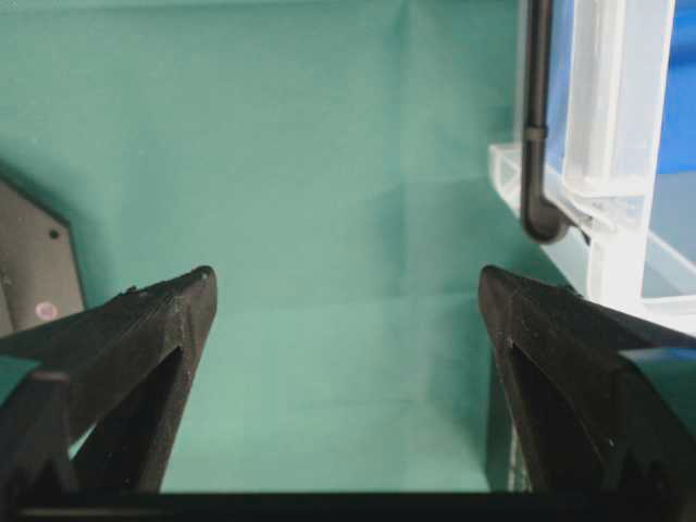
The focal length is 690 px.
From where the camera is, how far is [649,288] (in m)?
0.282

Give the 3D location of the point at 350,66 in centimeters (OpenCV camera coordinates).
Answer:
(0.7, -9.9, 36.2)

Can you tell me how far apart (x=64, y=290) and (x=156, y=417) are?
0.889 feet

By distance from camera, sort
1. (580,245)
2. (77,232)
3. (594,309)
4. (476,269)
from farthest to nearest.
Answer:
1. (476,269)
2. (77,232)
3. (580,245)
4. (594,309)

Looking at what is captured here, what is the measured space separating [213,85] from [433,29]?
0.386 feet

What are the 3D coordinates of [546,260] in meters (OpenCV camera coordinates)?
(0.125, 0.003, 0.414)

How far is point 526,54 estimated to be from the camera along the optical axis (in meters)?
0.276

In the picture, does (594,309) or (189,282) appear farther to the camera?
(189,282)

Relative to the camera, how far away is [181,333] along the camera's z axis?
0.141 metres

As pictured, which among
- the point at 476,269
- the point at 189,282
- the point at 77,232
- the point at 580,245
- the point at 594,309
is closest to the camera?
the point at 594,309

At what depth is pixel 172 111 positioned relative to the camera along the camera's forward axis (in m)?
0.363

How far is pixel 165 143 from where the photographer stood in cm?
36.9

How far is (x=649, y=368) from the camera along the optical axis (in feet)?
0.315

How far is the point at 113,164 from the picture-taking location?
0.371 m

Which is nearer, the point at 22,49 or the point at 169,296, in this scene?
the point at 169,296

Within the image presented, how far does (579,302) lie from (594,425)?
0.117 ft

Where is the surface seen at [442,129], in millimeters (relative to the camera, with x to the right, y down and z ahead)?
(58, -69, 379)

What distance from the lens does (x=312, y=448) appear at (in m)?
0.452

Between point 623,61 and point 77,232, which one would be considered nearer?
point 623,61

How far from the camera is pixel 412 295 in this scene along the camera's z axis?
415 millimetres

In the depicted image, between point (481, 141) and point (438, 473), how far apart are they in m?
0.227

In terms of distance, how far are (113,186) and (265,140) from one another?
3.40 inches

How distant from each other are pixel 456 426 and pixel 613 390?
0.375 m
